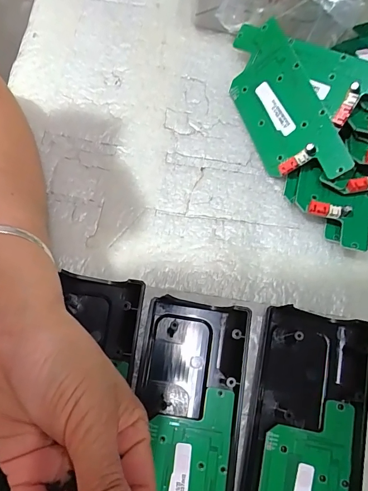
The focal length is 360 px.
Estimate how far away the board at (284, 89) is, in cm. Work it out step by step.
Endpoints: (249, 25), (332, 178)
True size: about 13.7 cm
Size in pixels = sqrt((332 - 249)^2 + (178 - 25)^2) = 174 px
Distance = focal length * true size / size in pixels = 360 * 13.7 / 174 = 28.3 cm
